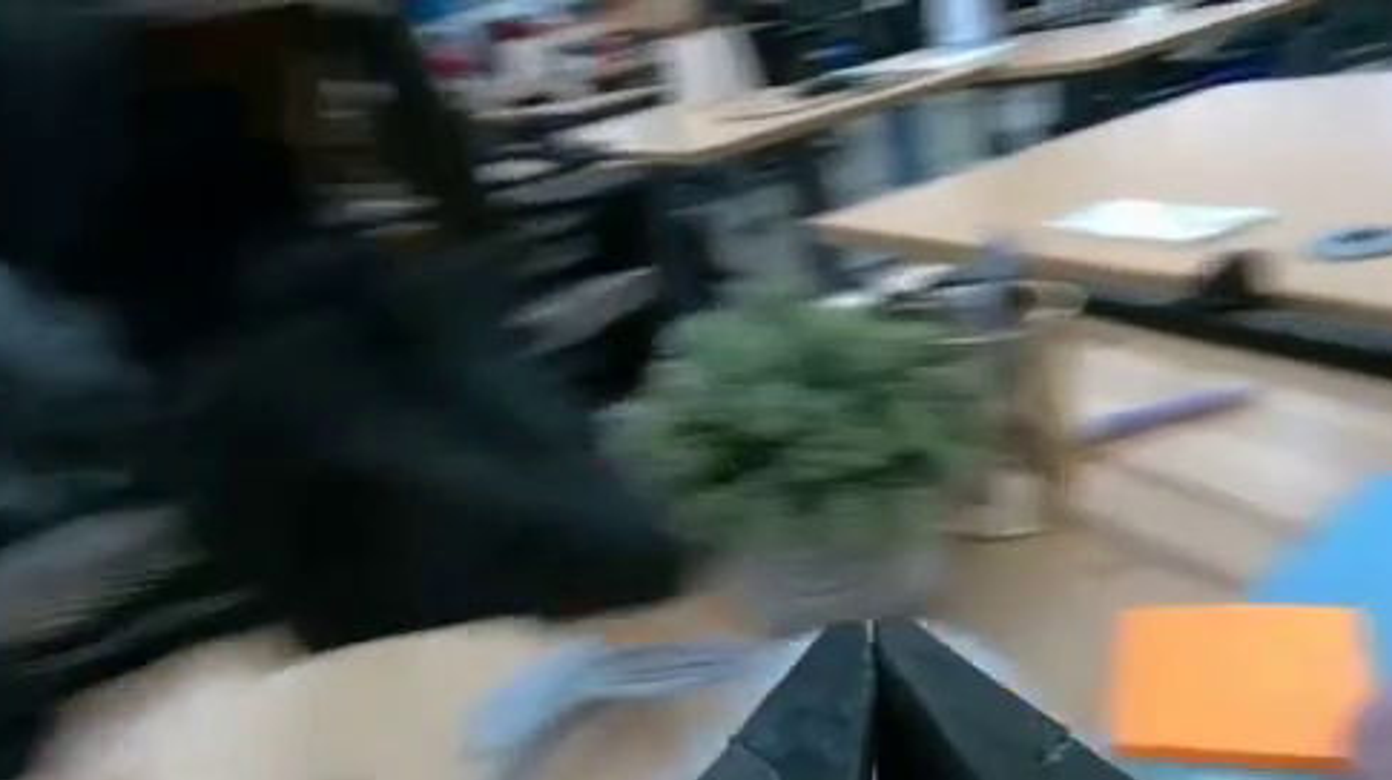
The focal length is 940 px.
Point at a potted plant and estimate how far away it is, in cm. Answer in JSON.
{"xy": [799, 431], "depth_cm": 33.7}
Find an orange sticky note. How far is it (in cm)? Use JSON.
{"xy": [1238, 689], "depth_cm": 30.5}
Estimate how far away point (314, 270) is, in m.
0.173
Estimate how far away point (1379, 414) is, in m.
0.460
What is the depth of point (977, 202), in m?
1.032
